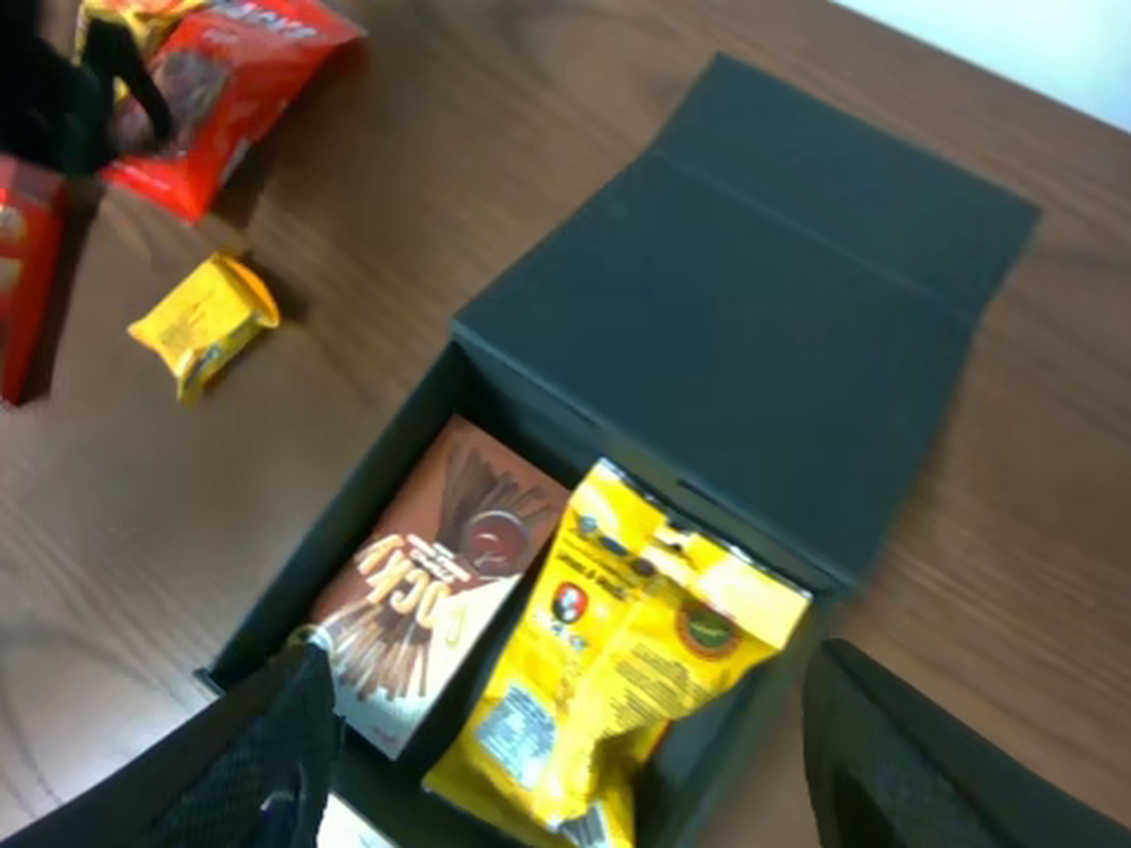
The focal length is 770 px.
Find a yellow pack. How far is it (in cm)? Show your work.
Pixel: (217, 309)
Endpoints: (163, 362), (257, 280)
Span in pixels = sqrt((257 - 163)^2 + (362 - 280)^2) = 125 px
Actual span ≈ 6.7 cm
Distance = focal length * actual span / span in pixels = 770 * 6.7 / 125 = 41.3 cm
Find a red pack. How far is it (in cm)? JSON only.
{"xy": [243, 50], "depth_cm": 44.5}
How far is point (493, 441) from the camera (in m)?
0.374
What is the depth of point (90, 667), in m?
0.402
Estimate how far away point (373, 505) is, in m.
0.359
